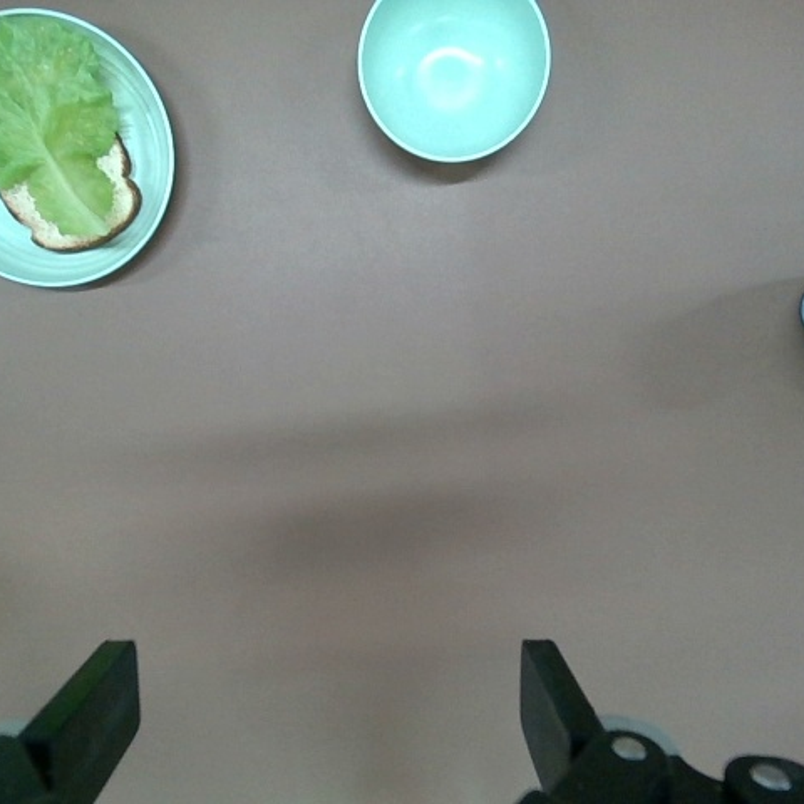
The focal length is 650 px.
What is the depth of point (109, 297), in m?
0.53
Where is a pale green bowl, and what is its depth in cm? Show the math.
Location: (454, 76)
Edge pixels: (359, 82), (548, 82)
Apparent size = 548 - 359 = 189 px
Actual size: about 13.4 cm
Depth = focal length * actual size / apparent size = 650 * 13.4 / 189 = 46.1 cm
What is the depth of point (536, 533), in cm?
57.2
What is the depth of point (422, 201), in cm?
52.0
